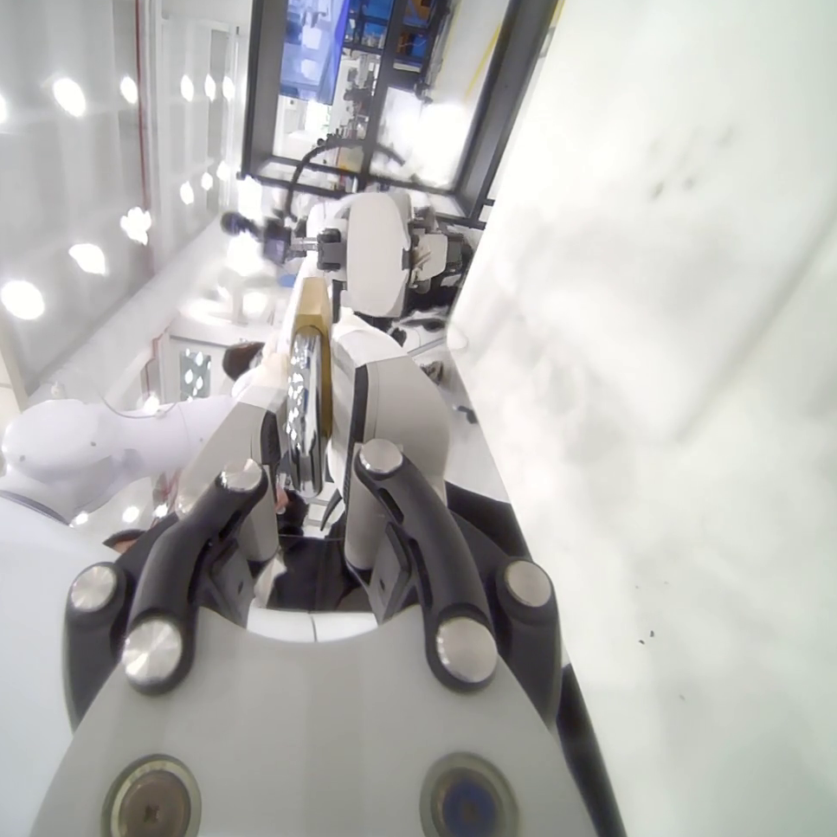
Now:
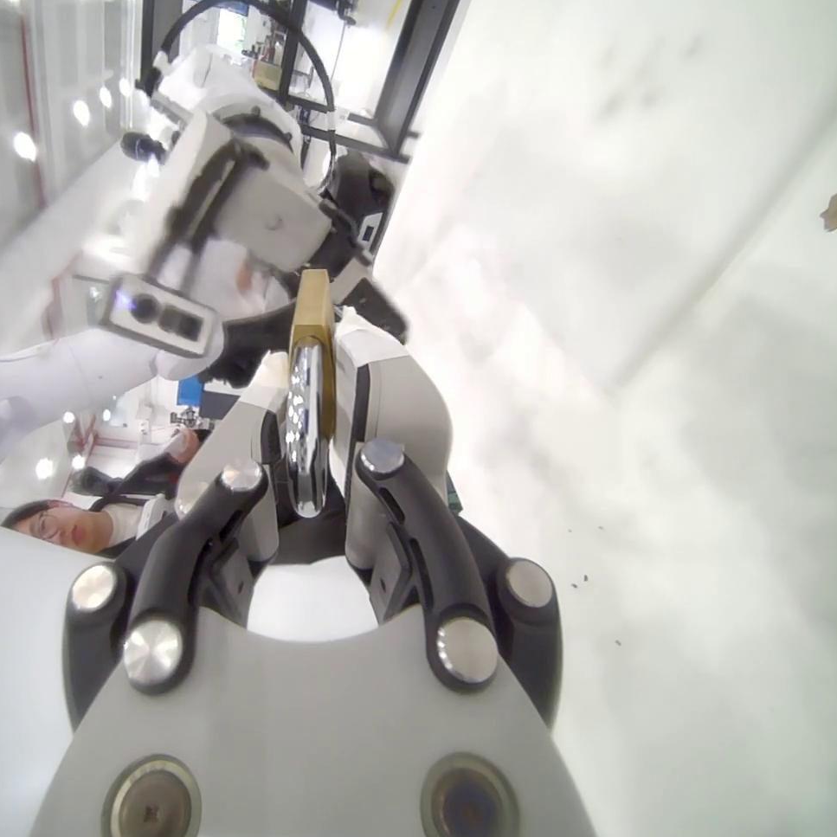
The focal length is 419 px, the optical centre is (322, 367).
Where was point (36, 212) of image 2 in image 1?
[145, 280]
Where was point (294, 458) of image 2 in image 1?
moved
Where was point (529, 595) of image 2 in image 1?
on the gripper
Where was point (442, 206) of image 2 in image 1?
[510, 273]
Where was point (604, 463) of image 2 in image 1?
[666, 517]
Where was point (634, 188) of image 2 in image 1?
[682, 259]
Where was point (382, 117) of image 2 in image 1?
[459, 187]
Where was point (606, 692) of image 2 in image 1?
[669, 747]
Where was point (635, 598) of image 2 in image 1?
[697, 650]
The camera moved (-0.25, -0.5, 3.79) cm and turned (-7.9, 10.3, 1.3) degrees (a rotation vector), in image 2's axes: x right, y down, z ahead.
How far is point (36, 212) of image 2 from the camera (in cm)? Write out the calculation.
Same point in image 1: (145, 280)
Lens distortion: small
Corrected for the turn = (145, 280) rotated by (7.9, -10.3, -1.3) degrees = (35, 210)
Shift in y = 210 - 212 = -2 px, too small to triangulate
Estimated depth ≈ 474.7 cm
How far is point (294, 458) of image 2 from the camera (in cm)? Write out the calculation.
Same point in image 1: it moved, so can't triangulate
Estimated depth ≈ 10.0 cm
